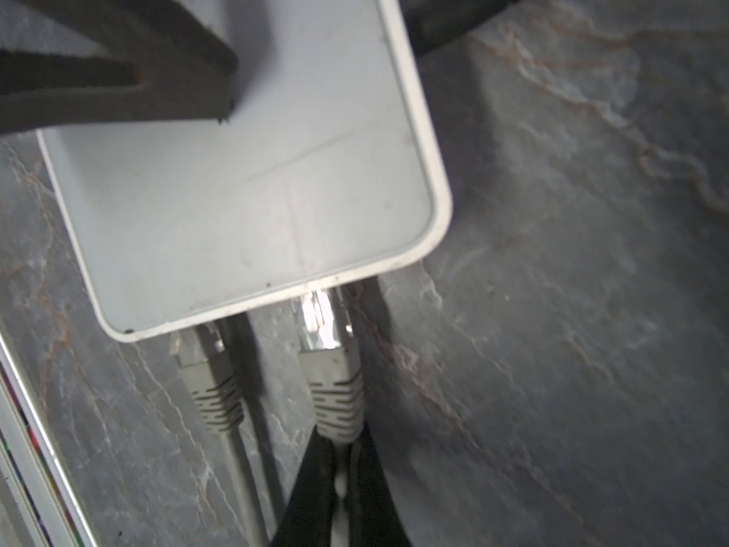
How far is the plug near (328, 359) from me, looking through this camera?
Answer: 8 cm
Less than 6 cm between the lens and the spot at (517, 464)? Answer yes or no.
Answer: no
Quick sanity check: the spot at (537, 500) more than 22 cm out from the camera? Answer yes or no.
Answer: no
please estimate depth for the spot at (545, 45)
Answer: 7 cm
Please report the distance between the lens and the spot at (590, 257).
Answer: 7 cm
